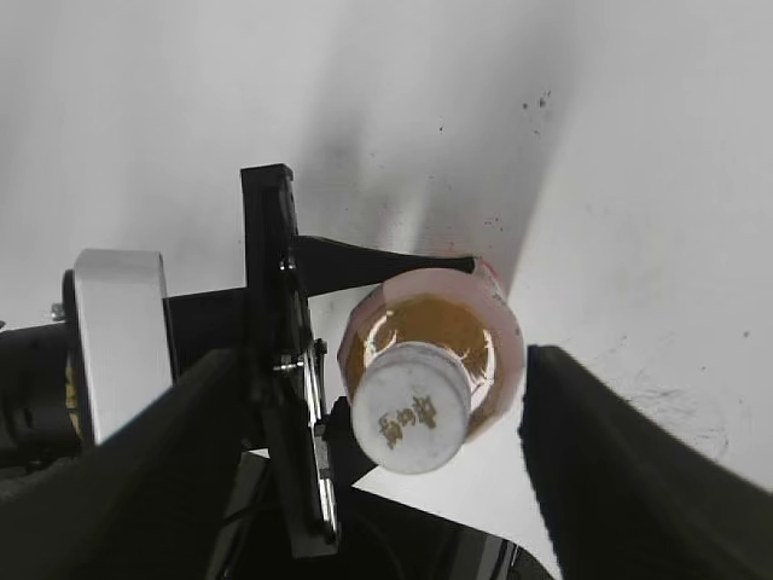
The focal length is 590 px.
For alignment with the cap at (410, 406), how much vertical motion in the tool frame does the gripper need? If it isn't there, say "NOT_FOUND".
down: 0.020 m
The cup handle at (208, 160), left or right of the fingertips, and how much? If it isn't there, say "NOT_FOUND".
NOT_FOUND
